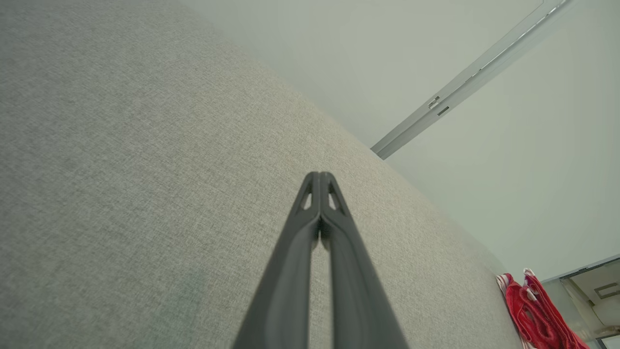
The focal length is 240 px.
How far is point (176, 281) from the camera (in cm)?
14.3
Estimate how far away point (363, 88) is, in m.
0.689
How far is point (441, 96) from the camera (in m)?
0.669
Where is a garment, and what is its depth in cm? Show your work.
Position in the image: (537, 315)
Opposite edges: (517, 331), (553, 304)
Size in pixels = √((553 − 517)² + (331 − 304)²) = 45 px
Real size ≈ 7.7 cm
Depth = focal length × real size ÷ size in pixels = 240 × 7.7 ÷ 45 = 41.1 cm
